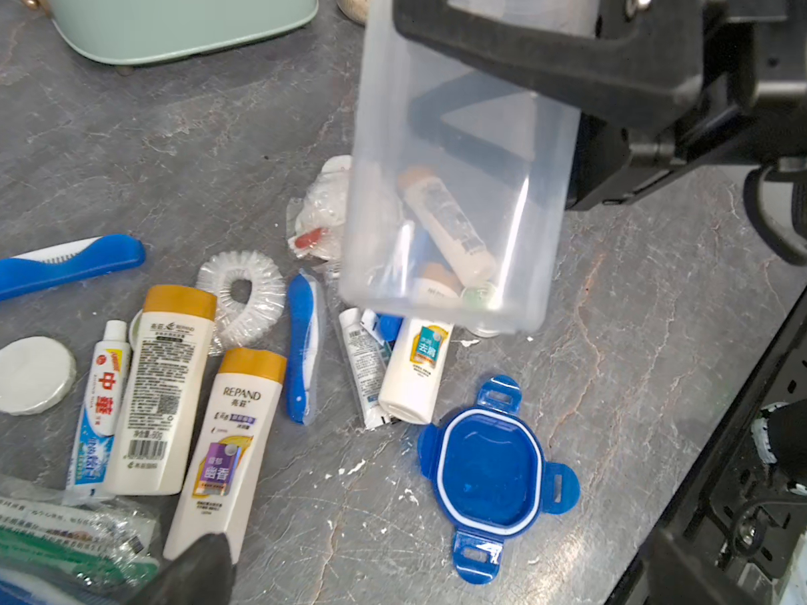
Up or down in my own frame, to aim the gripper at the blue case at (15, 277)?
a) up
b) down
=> b) down
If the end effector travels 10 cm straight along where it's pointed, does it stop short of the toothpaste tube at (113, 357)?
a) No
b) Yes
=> b) Yes
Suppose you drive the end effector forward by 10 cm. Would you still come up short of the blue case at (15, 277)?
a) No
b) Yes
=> b) Yes
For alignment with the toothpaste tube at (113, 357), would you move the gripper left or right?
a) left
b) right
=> a) left
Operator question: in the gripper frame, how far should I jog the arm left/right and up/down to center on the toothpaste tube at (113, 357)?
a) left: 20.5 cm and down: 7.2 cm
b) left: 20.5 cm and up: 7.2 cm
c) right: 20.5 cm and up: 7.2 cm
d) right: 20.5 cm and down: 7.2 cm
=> a) left: 20.5 cm and down: 7.2 cm
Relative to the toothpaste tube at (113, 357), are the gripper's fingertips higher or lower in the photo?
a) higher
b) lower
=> b) lower
